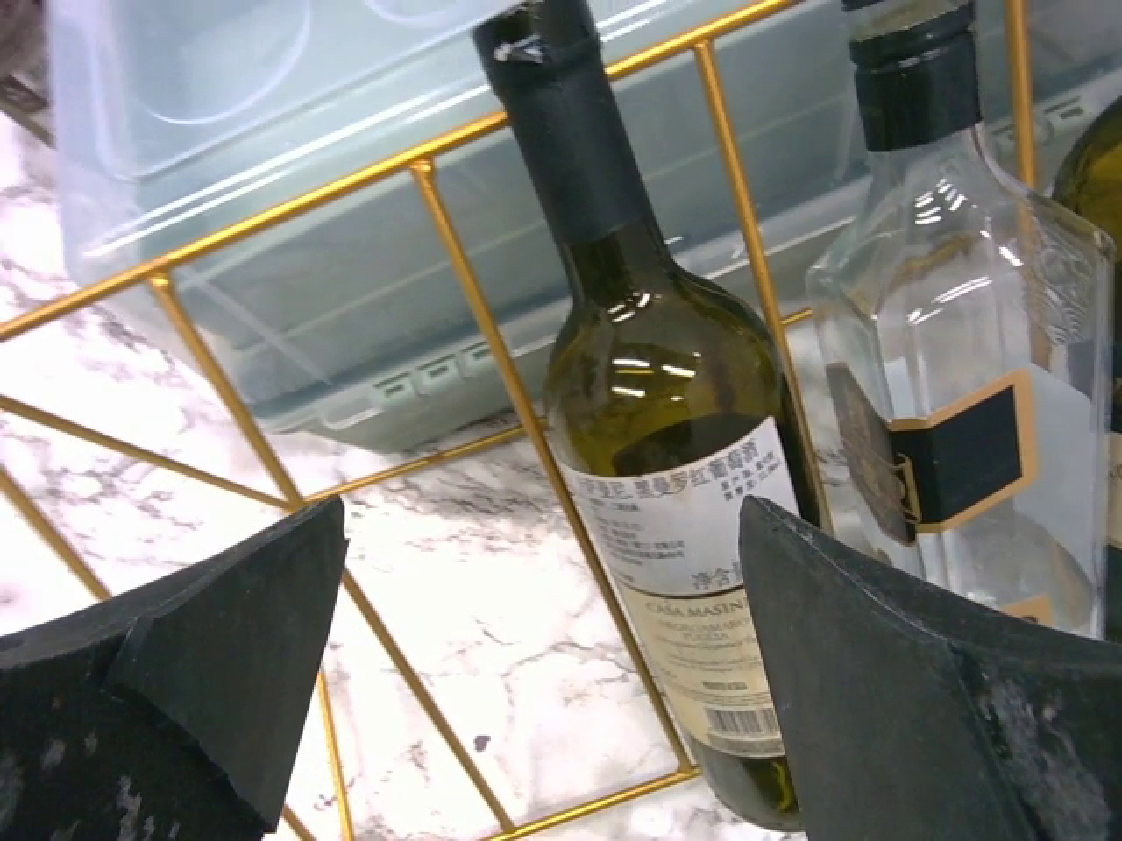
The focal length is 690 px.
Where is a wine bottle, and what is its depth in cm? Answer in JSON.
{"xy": [668, 398], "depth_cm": 18.1}
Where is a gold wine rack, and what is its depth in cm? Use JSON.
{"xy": [418, 158], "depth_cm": 19.0}
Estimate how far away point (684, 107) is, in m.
0.212
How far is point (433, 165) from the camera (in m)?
0.195
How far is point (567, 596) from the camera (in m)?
0.353
